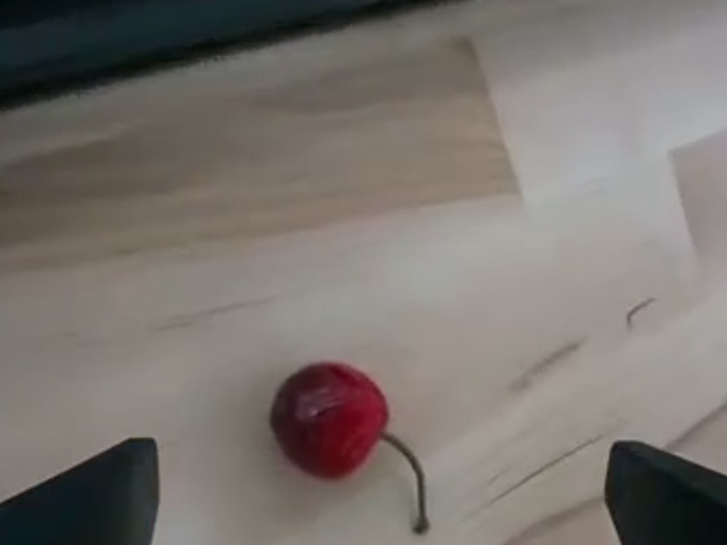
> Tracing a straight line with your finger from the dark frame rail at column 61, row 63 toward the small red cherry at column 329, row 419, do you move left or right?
Right.
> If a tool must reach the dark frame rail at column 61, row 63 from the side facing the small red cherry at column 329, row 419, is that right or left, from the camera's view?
Right.
